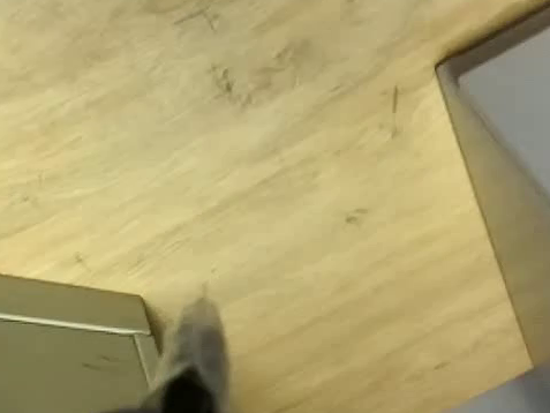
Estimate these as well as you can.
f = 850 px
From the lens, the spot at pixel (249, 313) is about sixty-three centimetres away.
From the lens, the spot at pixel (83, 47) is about forty-five centimetres away.
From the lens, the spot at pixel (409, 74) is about fifty-three centimetres away.
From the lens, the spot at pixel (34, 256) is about fifty-four centimetres away.
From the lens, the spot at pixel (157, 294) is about fifty-nine centimetres away.
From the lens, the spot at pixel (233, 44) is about forty-eight centimetres away.
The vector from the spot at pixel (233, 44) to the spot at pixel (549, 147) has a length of eighteen centimetres.
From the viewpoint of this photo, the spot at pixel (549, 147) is forty-eight centimetres away.
